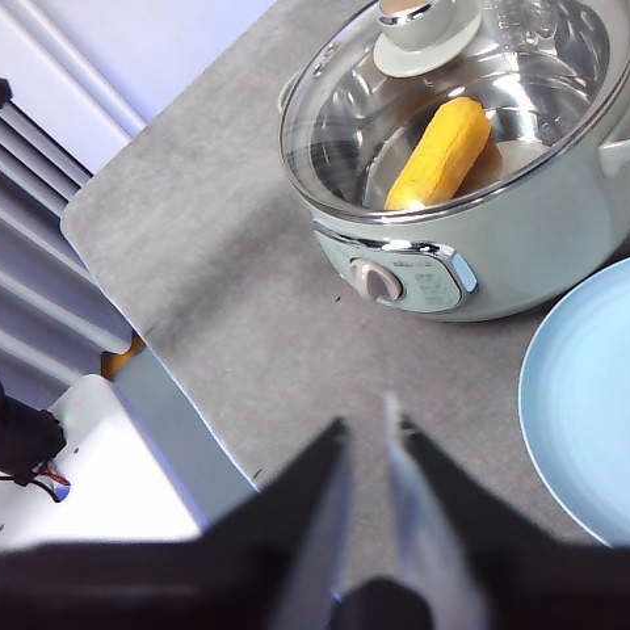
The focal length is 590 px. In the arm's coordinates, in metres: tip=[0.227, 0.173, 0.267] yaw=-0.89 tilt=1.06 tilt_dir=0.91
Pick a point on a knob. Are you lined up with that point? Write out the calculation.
Knob: at (376, 282)
Going straight down, the gripper lands at: (536, 623)
Gap right in the picture ≈ -0.059 m
Gap up in the picture ≈ 0.186 m
Picture right, in the arm's axes = (cos(yaw), sin(yaw)) = (cos(-0.89), sin(-0.89)) = (0.629, -0.777)
Picture up, in the arm's axes = (-sin(yaw), cos(yaw)) = (0.777, 0.629)
Move = gap right * picture right + gap up * picture up = -0.059 * (0.629, -0.777) + 0.186 * (0.777, 0.629) = (0.107, 0.163) m
Target = tip + move = (0.227, 0.173) + (0.107, 0.163) = (0.334, 0.336) m
Distance to move = sqrt(0.107^2 + 0.163^2) = 0.195 m
Lined up (within 0.02 m)? 0.195 >= 0.02, so no
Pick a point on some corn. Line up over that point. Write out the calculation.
Corn: at (450, 145)
Going straight down, the gripper lands at: (536, 623)
Gap right in the picture ≈ 0.000 m
Gap up in the picture ≈ 0.289 m
Picture right, in the arm's axes = (cos(yaw), sin(yaw)) = (cos(-0.89), sin(-0.89)) = (0.629, -0.777)
Picture up, in the arm's axes = (-sin(yaw), cos(yaw)) = (0.777, 0.629)
Move = gap right * picture right + gap up * picture up = 0.000 * (0.629, -0.777) + 0.289 * (0.777, 0.629) = (0.225, 0.182) m
Target = tip + move = (0.227, 0.173) + (0.225, 0.182) = (0.452, 0.355) m
Distance to move = sqrt(0.225^2 + 0.182^2) = 0.289 m
Already lined up (within 0.02 m)? 0.289 >= 0.02, so no
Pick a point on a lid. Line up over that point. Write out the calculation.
Lid: at (544, 64)
Going straight down, the gripper lands at: (536, 623)
Gap right in the picture ≈ 0.074 m
Gap up in the picture ≈ 0.348 m
Picture right, in the arm's axes = (cos(yaw), sin(yaw)) = (cos(-0.89), sin(-0.89)) = (0.629, -0.777)
Picture up, in the arm's axes = (-sin(yaw), cos(yaw)) = (0.777, 0.629)
Move = gap right * picture right + gap up * picture up = 0.074 * (0.629, -0.777) + 0.348 * (0.777, 0.629) = (0.317, 0.161) m
Target = tip + move = (0.227, 0.173) + (0.317, 0.161) = (0.544, 0.334) m
Distance to move = sqrt(0.317^2 + 0.161^2) = 0.356 m
Already lined up (within 0.02 m)? 0.356 >= 0.02, so no
